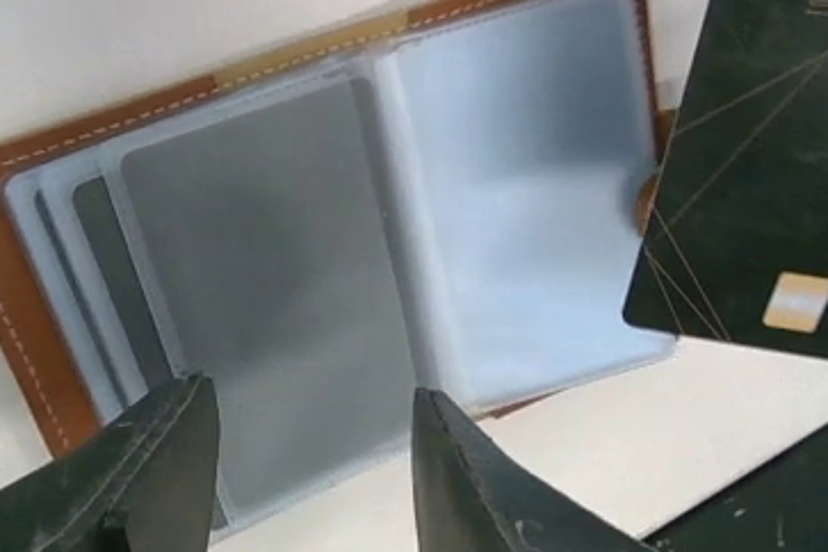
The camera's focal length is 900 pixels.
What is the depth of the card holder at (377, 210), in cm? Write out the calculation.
Real size ≈ 9.1 cm
Edge pixels: (278, 54), (407, 434)
Size in the image = √((407 − 278)² + (434 − 54)²) = 401 px
Distance = focal length × real size ÷ size in the image = 900 × 9.1 ÷ 401 = 20.4 cm
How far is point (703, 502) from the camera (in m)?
0.285
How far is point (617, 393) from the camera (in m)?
0.252
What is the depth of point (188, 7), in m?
0.171
